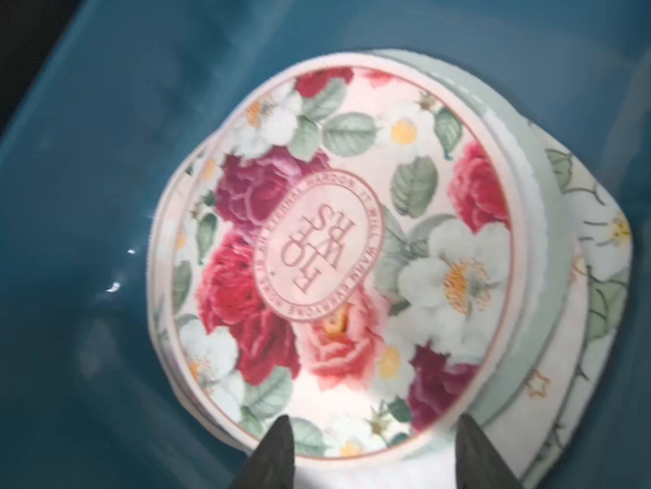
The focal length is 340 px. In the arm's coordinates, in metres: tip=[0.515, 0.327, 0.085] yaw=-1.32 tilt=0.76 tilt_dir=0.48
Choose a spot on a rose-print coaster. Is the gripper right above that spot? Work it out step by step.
Rose-print coaster: pixel (344, 286)
Where the gripper would land: (395, 405)
Gap right in the image ≈ -0.023 m
Gap up in the image ≈ 0.045 m
Image right, in the arm's axes = (cos(yaw), sin(yaw)) = (cos(-1.32), sin(-1.32)) = (0.248, -0.969)
Image up, in the arm's axes = (-sin(yaw), cos(yaw)) = (0.969, 0.248)
Move = gap right × image right + gap up × image up = -0.023 × (0.248, -0.969) + 0.045 × (0.969, 0.248) = (0.038, 0.033) m
New position = tip + move = (0.515, 0.327) + (0.038, 0.033) = (0.553, 0.360) m
Distance to move = √(0.038² + 0.033²) = 0.050 m
Lined up (within 0.02 m)? 0.050 ≥ 0.02, so no
